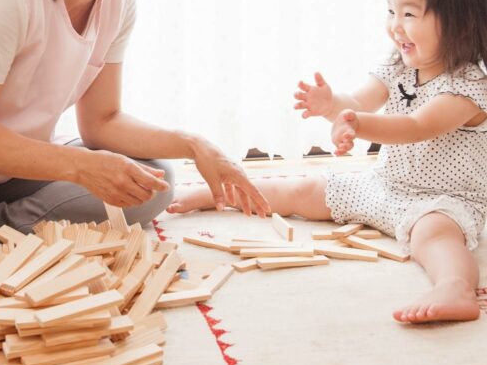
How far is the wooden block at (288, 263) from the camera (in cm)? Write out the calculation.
Opposite edges: (255, 264), (328, 261)
Physical size ≈ 15.4 cm
Size in pixels = sqrt((328 - 255)^2 + (264 - 261)^2) = 73 px
Focal length ≈ 930 px
Depth = focal length * physical size / size in pixels = 930 * 15.4 / 73 = 196.2 cm
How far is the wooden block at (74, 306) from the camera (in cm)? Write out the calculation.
Opposite edges: (36, 320), (122, 295)
Physical size ≈ 14.5 cm
Size in pixels = sqrt((122 - 36)^2 + (320 - 295)^2) = 90 px
Depth = focal length * physical size / size in pixels = 930 * 14.5 / 90 = 149.8 cm
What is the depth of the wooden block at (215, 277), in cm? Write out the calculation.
Opposite edges: (231, 265), (207, 290)
Physical size ≈ 7.1 cm
Size in pixels = sqrt((231 - 207)^2 + (290 - 265)^2) = 35 px
Depth = focal length * physical size / size in pixels = 930 * 7.1 / 35 = 188.7 cm
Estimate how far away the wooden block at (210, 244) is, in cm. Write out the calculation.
Opposite edges: (182, 238), (238, 249)
Physical size ≈ 12.7 cm
Size in pixels = sqrt((238 - 182)^2 + (249 - 238)^2) = 57 px
Depth = focal length * physical size / size in pixels = 930 * 12.7 / 57 = 207.2 cm
